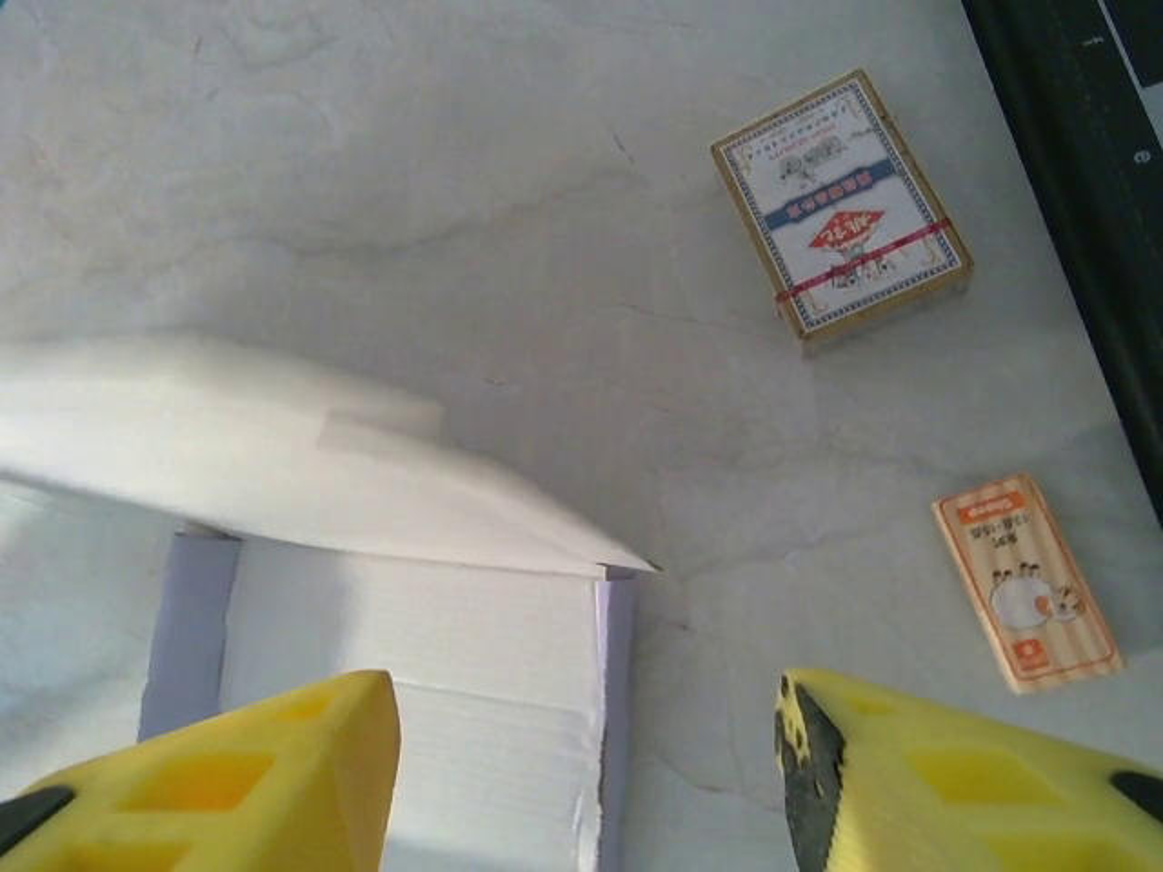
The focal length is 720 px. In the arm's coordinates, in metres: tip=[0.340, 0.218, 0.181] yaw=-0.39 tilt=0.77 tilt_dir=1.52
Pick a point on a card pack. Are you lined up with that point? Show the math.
Card pack: at (840, 204)
Spot straight below the gripper: (737, 656)
Gap right in the image ≈ 0.048 m
Gap up in the image ≈ 0.151 m
Image right, in the arm's axes = (cos(yaw), sin(yaw)) = (cos(-0.39), sin(-0.39)) = (0.925, -0.380)
Image up, in the arm's axes = (-sin(yaw), cos(yaw)) = (0.380, 0.925)
Move = gap right · image right + gap up · image up = 0.048 · (0.925, -0.380) + 0.151 · (0.380, 0.925) = (0.102, 0.121) m
Target = tip + move = (0.340, 0.218) + (0.102, 0.121) = (0.442, 0.339) m
Length of the move = √(0.102² + 0.121²) = 0.158 m
Lined up (within 0.02 m)? 0.158 ≥ 0.02, so no
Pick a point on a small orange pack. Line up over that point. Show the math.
Small orange pack: at (1029, 582)
Spot straight below the gripper: (737, 656)
Gap right in the image ≈ 0.089 m
Gap up in the image ≈ 0.021 m
Image right, in the arm's axes = (cos(yaw), sin(yaw)) = (cos(-0.39), sin(-0.39)) = (0.925, -0.380)
Image up, in the arm's axes = (-sin(yaw), cos(yaw)) = (0.380, 0.925)
Move = gap right · image right + gap up · image up = 0.089 · (0.925, -0.380) + 0.021 · (0.380, 0.925) = (0.090, -0.014) m
Target = tip + move = (0.340, 0.218) + (0.090, -0.014) = (0.430, 0.204) m
Length of the move = √(0.090² + (-0.014)²) = 0.091 m
Lined up already (within 0.02 m)? 0.091 ≥ 0.02, so no
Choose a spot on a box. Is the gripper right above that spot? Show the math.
Box: at (437, 673)
Spot straight below the gripper: (737, 656)
Gap right in the image ≈ -0.120 m
Gap up in the image ≈ -0.006 m
Image right, in the arm's axes = (cos(yaw), sin(yaw)) = (cos(-0.39), sin(-0.39)) = (0.925, -0.380)
Image up, in the arm's axes = (-sin(yaw), cos(yaw)) = (0.380, 0.925)
Move = gap right · image right + gap up · image up = -0.120 · (0.925, -0.380) + (-0.006) · (0.380, 0.925) = (-0.113, 0.040) m
Target = tip + move = (0.340, 0.218) + (-0.113, 0.040) = (0.227, 0.258) m
Length of the move = √((-0.113)² + 0.040²) = 0.120 m
Lined up (within 0.02 m)? 0.120 ≥ 0.02, so no
